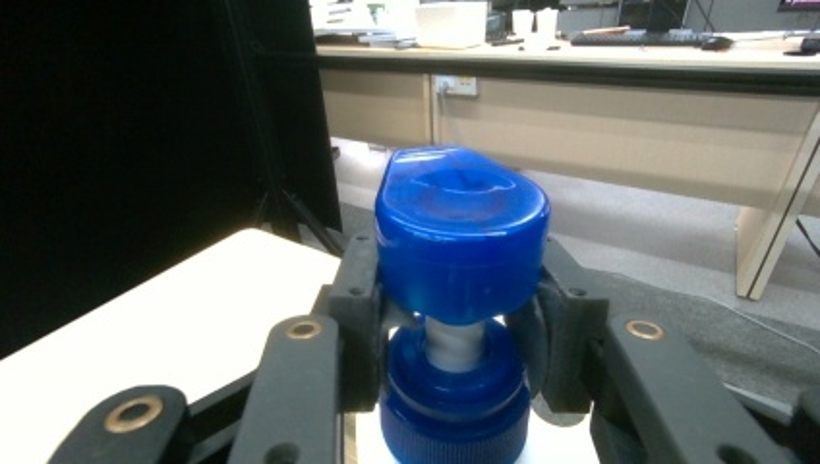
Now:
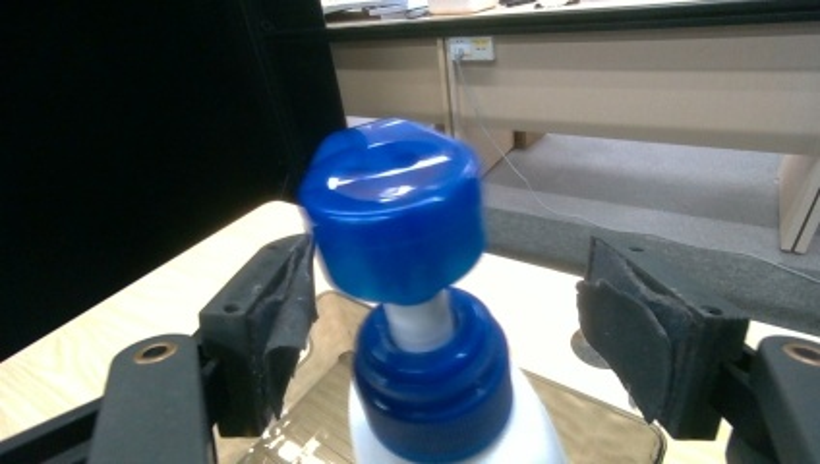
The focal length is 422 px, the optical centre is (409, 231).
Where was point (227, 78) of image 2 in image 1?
[212, 94]
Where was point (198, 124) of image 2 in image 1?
[179, 138]
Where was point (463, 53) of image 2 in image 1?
[447, 86]
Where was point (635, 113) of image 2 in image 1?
[608, 156]
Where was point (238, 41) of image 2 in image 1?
[227, 59]
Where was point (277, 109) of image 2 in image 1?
[261, 127]
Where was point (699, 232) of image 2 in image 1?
[663, 274]
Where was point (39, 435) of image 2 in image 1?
on the gripper
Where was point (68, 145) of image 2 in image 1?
[41, 153]
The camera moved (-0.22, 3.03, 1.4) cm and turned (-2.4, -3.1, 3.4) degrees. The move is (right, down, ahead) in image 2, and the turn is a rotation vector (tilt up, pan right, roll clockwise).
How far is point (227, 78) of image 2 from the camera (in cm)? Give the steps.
In image 1: (212, 94)
Lens distortion: small
Without the rotation = (212, 94) rotated by (2.4, 3.1, -3.4) degrees = (229, 89)
Parallax in y = 89 - 78 = 11 px
Pixels from centre = 89 - 231 = -142 px
Depth = (focal length * move down - pixels from centre * move ahead) / parallax = (422 * 3.03 - (-142) * 1.4) / 11 = (1278.66 - (-198.8)) / 11 = 1477.46 / 11 = 134.3 cm
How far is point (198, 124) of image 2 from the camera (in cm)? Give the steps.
In image 1: (179, 138)
Lens distortion: small
Without the rotation = (179, 138) rotated by (2.4, 3.1, -3.4) degrees = (200, 135)
Parallax in y = 135 - 124 = 11 px
Pixels from centre = 135 - 231 = -96 px
Depth = (focal length * move down - pixels from centre * move ahead) / parallax = (422 * 3.03 - (-96) * 1.4) / 11 = (1278.66 - (-134.4)) / 11 = 1413.06 / 11 = 128.5 cm
